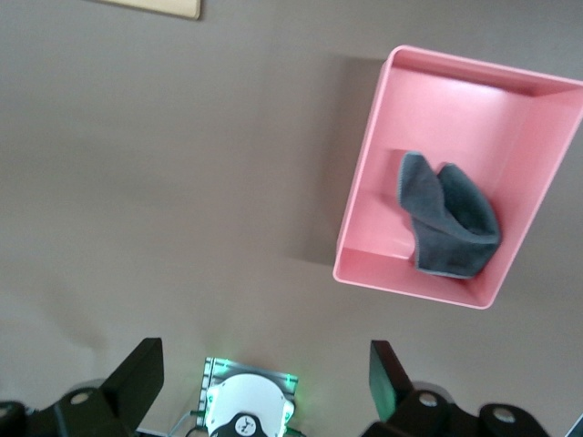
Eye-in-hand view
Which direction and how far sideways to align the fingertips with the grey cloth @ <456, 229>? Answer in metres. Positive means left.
-0.253
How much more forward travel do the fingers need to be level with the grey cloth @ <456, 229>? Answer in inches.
13.9
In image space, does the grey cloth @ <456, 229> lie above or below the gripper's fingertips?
above
